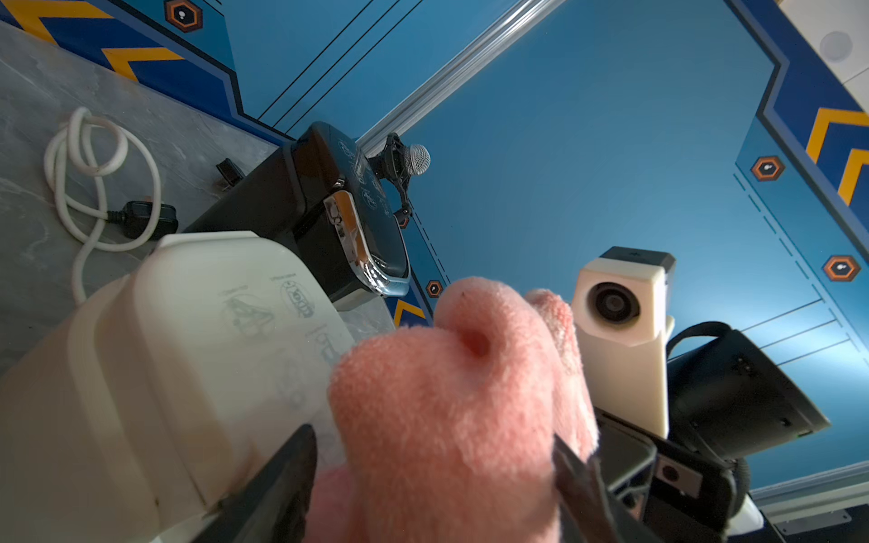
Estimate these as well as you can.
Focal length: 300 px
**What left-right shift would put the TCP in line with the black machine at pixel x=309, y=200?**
left 116 millimetres

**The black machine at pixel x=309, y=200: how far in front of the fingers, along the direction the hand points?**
240 millimetres

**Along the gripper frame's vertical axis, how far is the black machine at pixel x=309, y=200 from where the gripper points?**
up 5 millimetres

